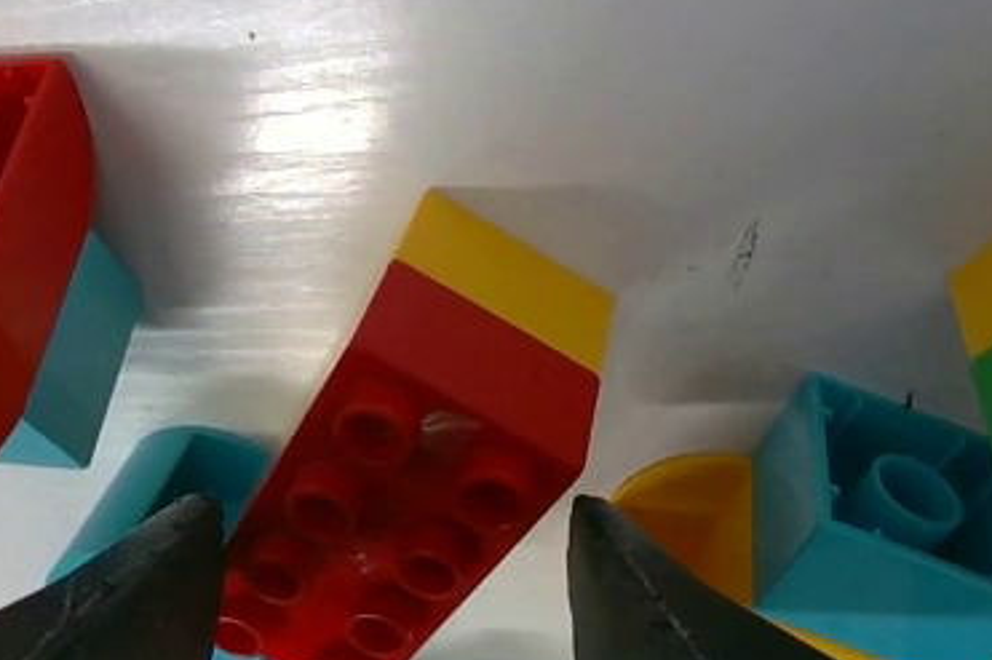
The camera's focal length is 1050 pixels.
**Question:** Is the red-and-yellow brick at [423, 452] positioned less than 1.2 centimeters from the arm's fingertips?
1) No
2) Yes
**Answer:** 1

